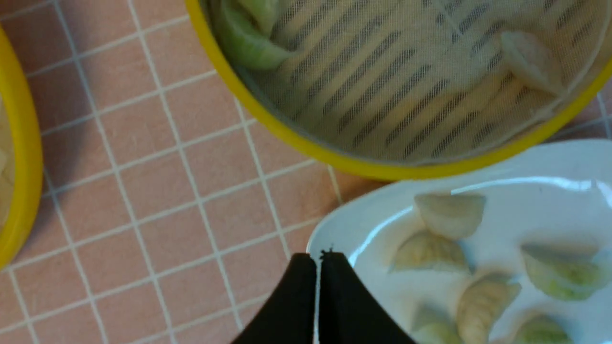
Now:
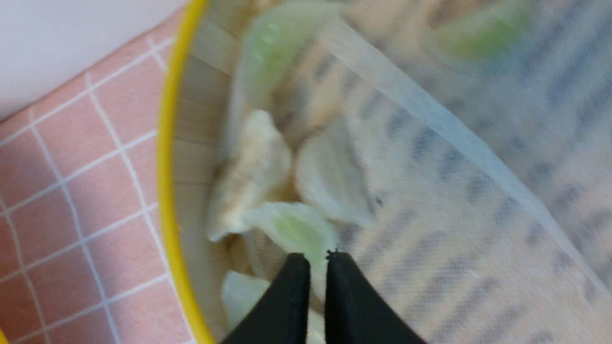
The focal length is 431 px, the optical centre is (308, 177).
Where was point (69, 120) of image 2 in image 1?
out of view
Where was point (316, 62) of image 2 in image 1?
out of view
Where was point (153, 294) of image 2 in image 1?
[126, 53]
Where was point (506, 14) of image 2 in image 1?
out of view
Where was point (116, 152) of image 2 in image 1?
out of view
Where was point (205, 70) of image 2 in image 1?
out of view
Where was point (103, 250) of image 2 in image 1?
[78, 13]
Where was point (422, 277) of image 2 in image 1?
[349, 34]
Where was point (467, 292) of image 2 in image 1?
[377, 47]
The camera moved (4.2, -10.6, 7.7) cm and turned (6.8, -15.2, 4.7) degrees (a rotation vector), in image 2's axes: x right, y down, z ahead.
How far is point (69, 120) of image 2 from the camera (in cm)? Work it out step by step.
In image 1: out of view, so can't triangulate
Estimated depth ≈ 25.8 cm
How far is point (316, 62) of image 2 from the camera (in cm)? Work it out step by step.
In image 1: out of view, so can't triangulate
Estimated depth ≈ 19.1 cm
